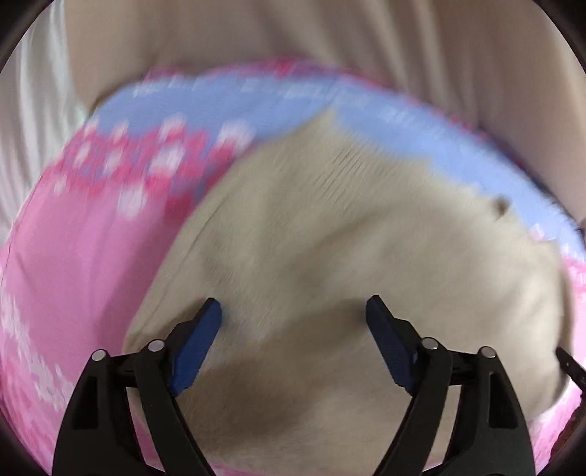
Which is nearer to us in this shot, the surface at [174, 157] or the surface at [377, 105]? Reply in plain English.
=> That's the surface at [174, 157].
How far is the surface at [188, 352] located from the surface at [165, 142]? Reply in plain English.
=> Around 0.226 m.
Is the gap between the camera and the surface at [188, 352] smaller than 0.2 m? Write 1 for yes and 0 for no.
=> 1
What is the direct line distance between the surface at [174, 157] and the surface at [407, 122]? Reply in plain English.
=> 0.305 m
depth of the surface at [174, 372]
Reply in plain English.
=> It's about 0.063 m away.
